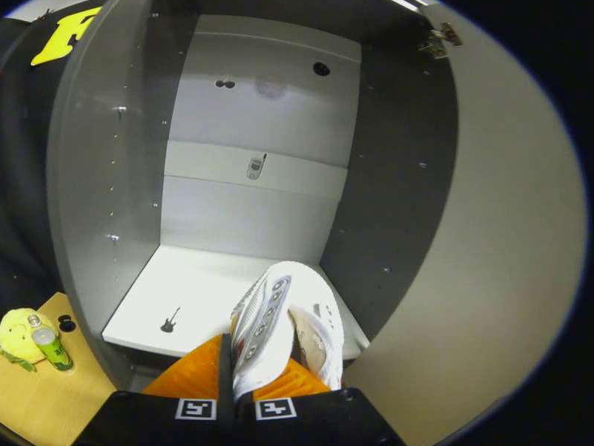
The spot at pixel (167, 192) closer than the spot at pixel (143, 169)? nope
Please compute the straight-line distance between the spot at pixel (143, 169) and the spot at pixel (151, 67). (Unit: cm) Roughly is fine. 17
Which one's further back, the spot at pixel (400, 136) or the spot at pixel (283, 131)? spot at pixel (283, 131)
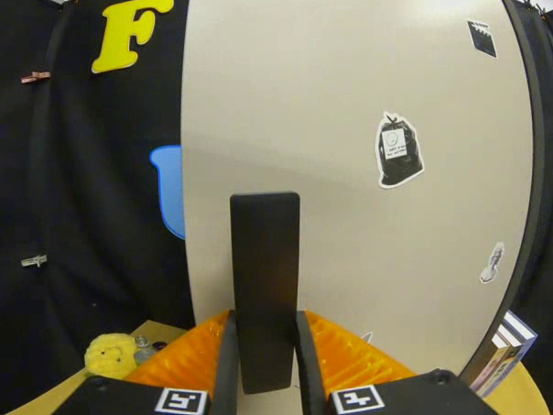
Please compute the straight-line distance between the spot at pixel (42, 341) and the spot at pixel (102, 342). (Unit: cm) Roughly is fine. 44
